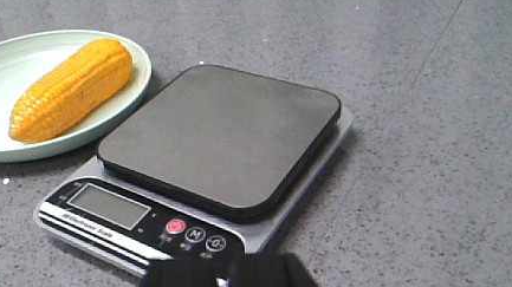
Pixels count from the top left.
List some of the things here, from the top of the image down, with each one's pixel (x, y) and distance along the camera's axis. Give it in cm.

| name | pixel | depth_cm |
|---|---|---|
| yellow corn cob | [99, 69] | 49.1 |
| digital kitchen scale | [216, 162] | 37.9 |

